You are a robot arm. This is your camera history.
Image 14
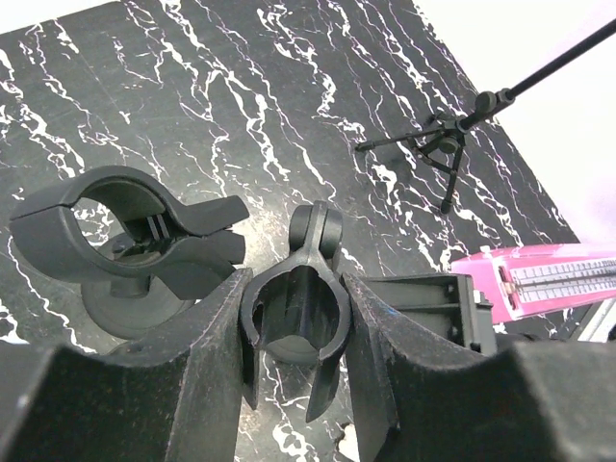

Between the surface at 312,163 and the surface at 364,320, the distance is 0.403 metres.
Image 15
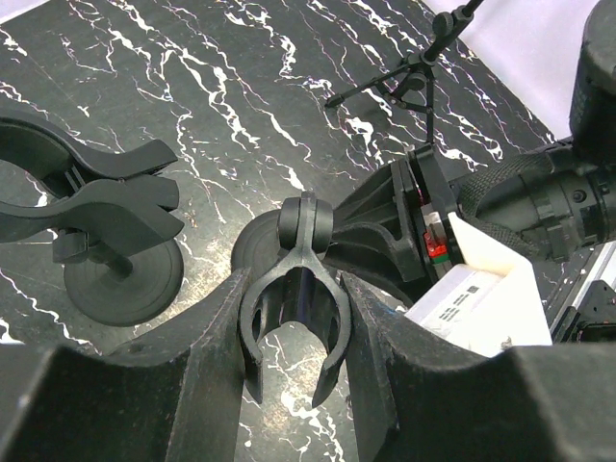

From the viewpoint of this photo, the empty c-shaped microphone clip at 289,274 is 0.124 metres away.
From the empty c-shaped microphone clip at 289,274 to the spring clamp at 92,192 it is 0.096 metres.
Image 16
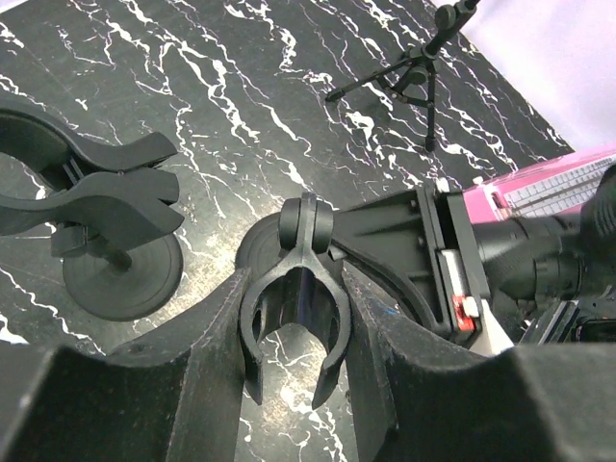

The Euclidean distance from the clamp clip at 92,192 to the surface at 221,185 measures 0.275 metres.
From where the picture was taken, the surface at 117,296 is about 0.356 metres away.
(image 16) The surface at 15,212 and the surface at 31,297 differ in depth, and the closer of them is the surface at 15,212.
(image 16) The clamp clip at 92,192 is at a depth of 0.155 metres.
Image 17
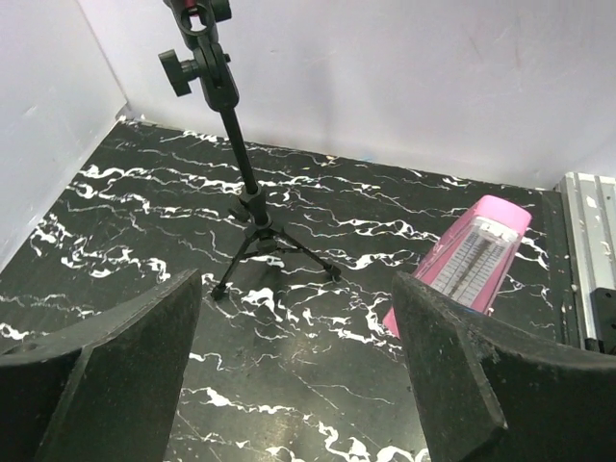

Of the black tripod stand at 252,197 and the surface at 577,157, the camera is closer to the black tripod stand at 252,197.
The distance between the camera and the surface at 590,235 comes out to 0.507 metres.
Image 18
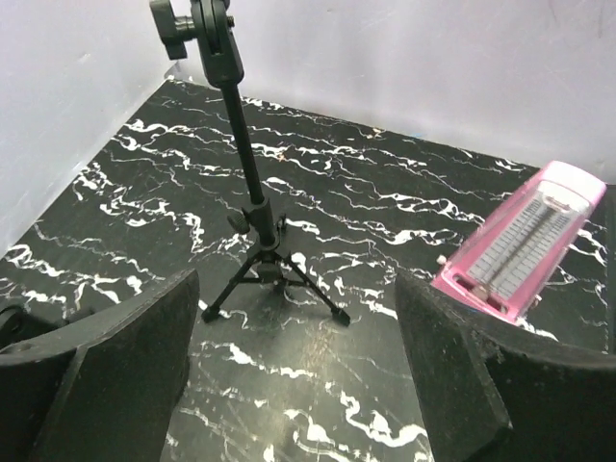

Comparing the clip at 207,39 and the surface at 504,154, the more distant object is the surface at 504,154.
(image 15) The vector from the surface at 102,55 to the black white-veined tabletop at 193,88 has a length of 0.108 metres.
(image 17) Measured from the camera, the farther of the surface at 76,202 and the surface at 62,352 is the surface at 76,202.
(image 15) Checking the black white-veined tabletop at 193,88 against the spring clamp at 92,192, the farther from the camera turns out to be the black white-veined tabletop.
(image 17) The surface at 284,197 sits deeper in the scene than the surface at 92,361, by 0.486 metres.
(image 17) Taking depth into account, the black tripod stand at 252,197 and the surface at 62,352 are 0.292 metres apart.
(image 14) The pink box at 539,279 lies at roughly 0.434 metres from the camera.
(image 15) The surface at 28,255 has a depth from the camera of 0.361 metres.
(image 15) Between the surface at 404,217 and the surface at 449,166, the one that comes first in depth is the surface at 404,217.
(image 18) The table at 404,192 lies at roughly 0.510 metres from the camera.
